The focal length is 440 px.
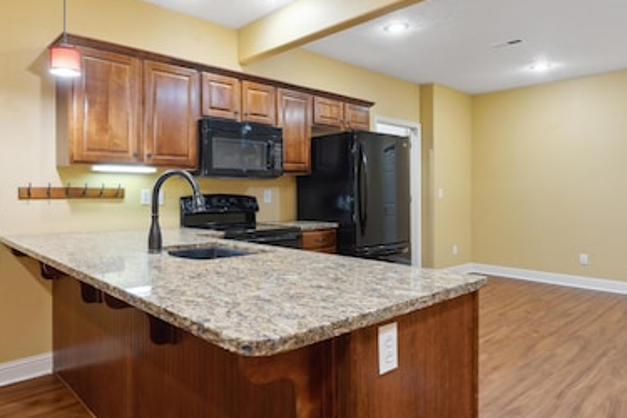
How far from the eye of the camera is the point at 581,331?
3.92m

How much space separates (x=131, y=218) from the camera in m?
3.09

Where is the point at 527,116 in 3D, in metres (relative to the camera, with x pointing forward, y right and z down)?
(5.97, 2.74, -1.22)

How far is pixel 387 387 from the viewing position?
111cm

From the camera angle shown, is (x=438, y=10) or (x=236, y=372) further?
(x=438, y=10)

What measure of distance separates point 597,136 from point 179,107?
16.0ft

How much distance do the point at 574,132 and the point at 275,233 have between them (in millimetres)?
4295

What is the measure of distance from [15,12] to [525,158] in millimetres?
5792

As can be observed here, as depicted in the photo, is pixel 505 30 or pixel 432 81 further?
pixel 432 81

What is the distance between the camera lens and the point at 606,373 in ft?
10.1

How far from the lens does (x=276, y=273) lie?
148cm

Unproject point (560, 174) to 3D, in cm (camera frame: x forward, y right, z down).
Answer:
(575, 301, -44)

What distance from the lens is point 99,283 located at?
131cm

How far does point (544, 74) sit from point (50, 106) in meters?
5.24

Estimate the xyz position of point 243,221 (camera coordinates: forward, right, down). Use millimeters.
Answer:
(3618, -594, 97)

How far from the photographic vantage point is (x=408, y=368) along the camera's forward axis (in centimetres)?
119

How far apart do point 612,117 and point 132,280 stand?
5774 millimetres

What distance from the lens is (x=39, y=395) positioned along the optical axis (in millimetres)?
2507

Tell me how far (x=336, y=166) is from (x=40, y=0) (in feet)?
8.39

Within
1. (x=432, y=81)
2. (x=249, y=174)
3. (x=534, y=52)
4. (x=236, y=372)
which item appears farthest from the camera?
(x=432, y=81)

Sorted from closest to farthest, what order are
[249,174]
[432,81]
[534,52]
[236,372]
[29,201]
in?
[236,372]
[29,201]
[249,174]
[534,52]
[432,81]

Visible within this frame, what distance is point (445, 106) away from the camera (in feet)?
19.7

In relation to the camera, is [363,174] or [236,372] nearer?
[236,372]
